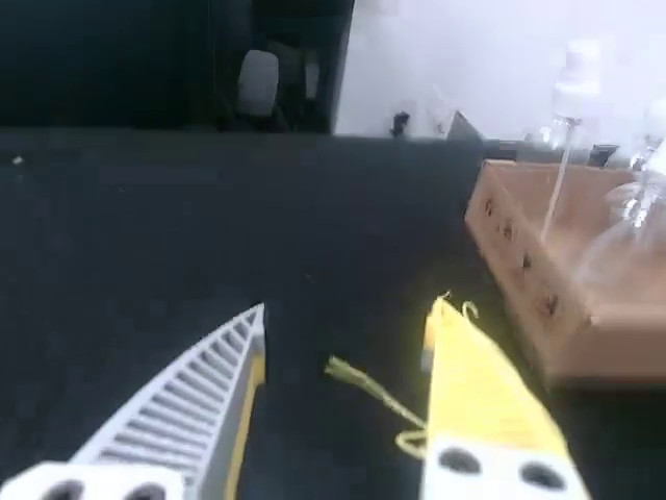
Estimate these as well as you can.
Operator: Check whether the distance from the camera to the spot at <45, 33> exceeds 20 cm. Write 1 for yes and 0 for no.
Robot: 1
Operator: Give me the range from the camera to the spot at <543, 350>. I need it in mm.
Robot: 276 mm
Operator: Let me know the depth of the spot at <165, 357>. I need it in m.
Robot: 0.256 m
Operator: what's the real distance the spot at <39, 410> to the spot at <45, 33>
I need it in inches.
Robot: 19.1 in
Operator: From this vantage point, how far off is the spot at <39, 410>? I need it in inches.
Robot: 8.8 in
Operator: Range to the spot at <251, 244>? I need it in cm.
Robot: 33.9 cm
